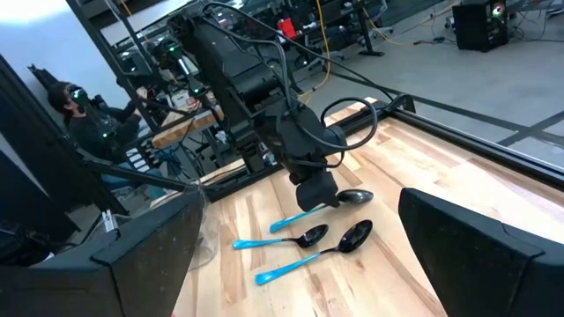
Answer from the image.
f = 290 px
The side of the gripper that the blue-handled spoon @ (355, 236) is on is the right.
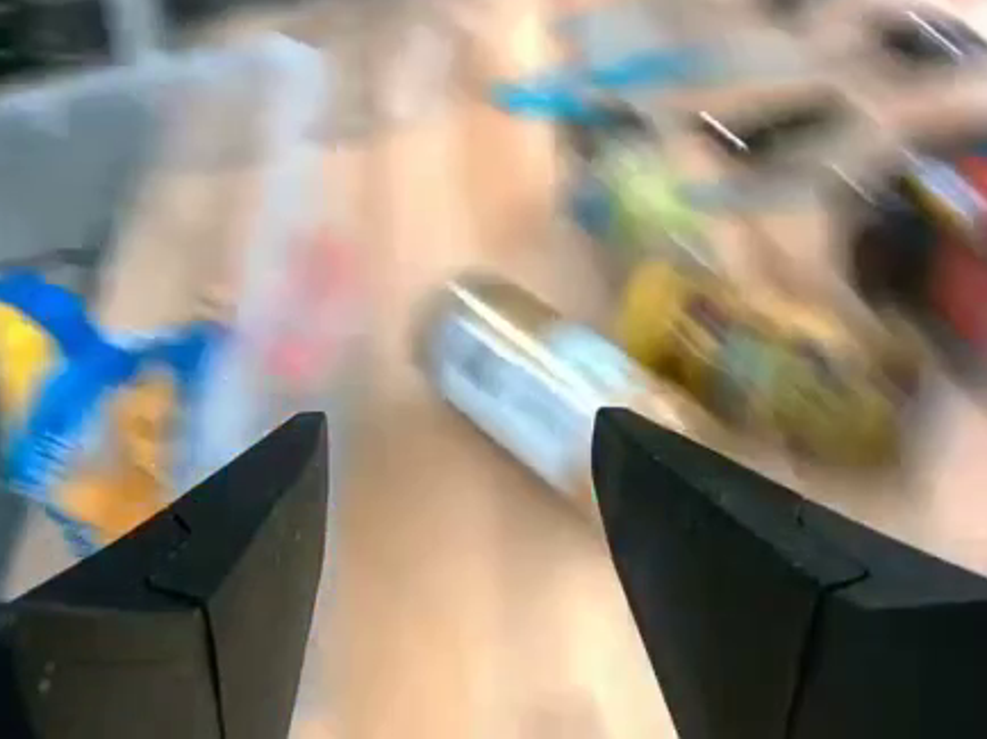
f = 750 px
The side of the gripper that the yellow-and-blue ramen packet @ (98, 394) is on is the left.
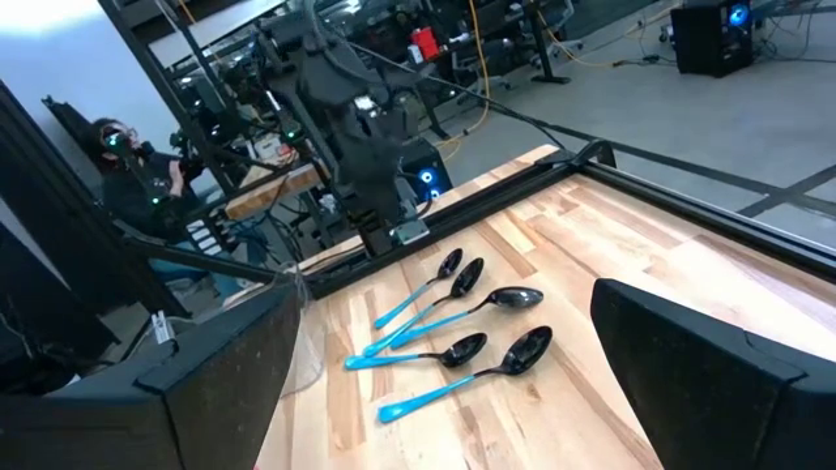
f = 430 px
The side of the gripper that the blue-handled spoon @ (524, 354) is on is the right.
